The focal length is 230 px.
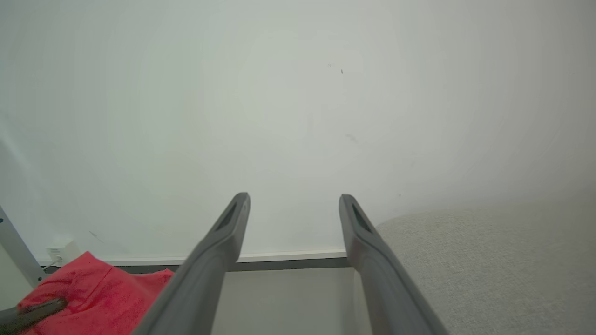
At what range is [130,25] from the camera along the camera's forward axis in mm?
510

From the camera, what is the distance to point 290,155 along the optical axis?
2.031 feet

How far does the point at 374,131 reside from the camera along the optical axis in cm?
57.8

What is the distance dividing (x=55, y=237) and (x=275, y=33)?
1041 millimetres

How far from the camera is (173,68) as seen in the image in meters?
0.545

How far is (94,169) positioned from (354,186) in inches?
30.55

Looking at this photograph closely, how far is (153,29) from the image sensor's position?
20.16 inches

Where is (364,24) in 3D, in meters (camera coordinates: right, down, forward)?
(0.144, -0.349, 0.484)

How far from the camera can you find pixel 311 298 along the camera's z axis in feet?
2.212

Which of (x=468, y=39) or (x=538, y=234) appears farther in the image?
(x=468, y=39)

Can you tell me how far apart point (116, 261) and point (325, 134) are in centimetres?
85.8

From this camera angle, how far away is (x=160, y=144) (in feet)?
2.063

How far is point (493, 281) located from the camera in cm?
25.0

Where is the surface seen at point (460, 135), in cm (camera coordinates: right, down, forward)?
(40.9, -12.8, 56.7)

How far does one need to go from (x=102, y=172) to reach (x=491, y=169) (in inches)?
43.80

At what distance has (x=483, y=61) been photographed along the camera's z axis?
0.494m

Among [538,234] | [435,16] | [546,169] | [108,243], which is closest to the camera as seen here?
[538,234]

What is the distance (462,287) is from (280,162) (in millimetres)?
477

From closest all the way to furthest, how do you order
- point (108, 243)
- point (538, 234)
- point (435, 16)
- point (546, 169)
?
point (538, 234)
point (435, 16)
point (546, 169)
point (108, 243)

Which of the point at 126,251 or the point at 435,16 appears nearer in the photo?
the point at 435,16

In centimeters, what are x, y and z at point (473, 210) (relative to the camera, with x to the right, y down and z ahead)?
(29.8, 4.1, 38.0)

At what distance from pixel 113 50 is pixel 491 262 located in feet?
2.785

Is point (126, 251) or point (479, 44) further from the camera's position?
point (126, 251)
